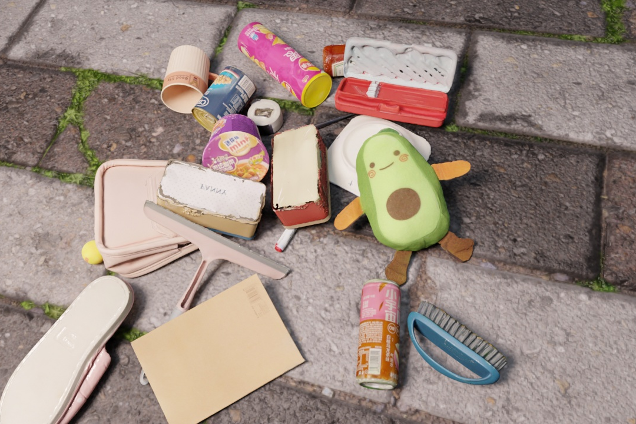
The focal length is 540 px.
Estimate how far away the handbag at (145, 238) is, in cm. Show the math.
Edge pixels: (134, 159), (134, 278)
Real size across the line of sight ≈ 20.2 cm
Size in pixels = 278 − 159 = 119 px
Distance from the camera = focal length × real size ÷ size in pixels = 540 × 20.2 ÷ 119 = 91.7 cm
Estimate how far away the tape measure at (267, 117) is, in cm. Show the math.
Edge pixels: (246, 115), (282, 115)
Real size across the line of sight ≈ 6.7 cm
Size in pixels = 282 − 246 = 36 px
Distance from the camera = focal length × real size ÷ size in pixels = 540 × 6.7 ÷ 36 = 100.5 cm
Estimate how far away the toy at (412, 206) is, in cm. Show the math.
Edge pixels: (399, 132), (399, 285)
Real size across the line of sight ≈ 23.7 cm
Size in pixels = 285 − 132 = 153 px
Distance from the camera = focal length × real size ÷ size in pixels = 540 × 23.7 ÷ 153 = 83.6 cm
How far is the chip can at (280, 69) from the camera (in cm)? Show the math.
Edge pixels: (242, 29), (326, 98)
Real size across the line of sight ≈ 20.9 cm
Size in pixels = √((326 − 242)² + (98 − 29)²) = 109 px
Distance from the camera = focal length × real size ÷ size in pixels = 540 × 20.9 ÷ 109 = 103.5 cm
